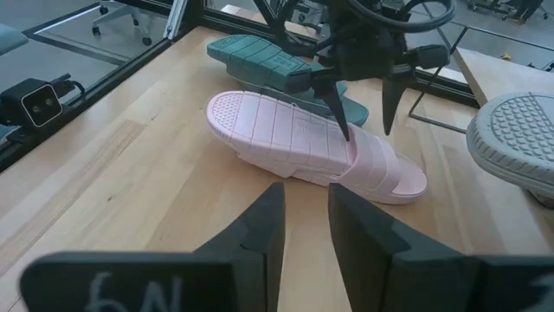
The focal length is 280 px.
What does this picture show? A robot's workspace with slippers on a light wooden tabletop, seen from between the dark fingers of a gripper.
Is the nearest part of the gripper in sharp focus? No, the dark gripper fingers closest to the camera look blurry.
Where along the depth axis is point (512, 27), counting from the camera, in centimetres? 409.3
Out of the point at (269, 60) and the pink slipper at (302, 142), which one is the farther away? point at (269, 60)
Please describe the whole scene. A pink slipper lies on a light wooden surface with dark green footwear behind it and a pale grey sole at the right edge. Another dark gripper with cables reaches down to the pink slipper from above, while the camera's own gripper fingers fill the bottom of the view. A small black device sits on the left, and chair wheels and a grey floor are visible beyond the table.
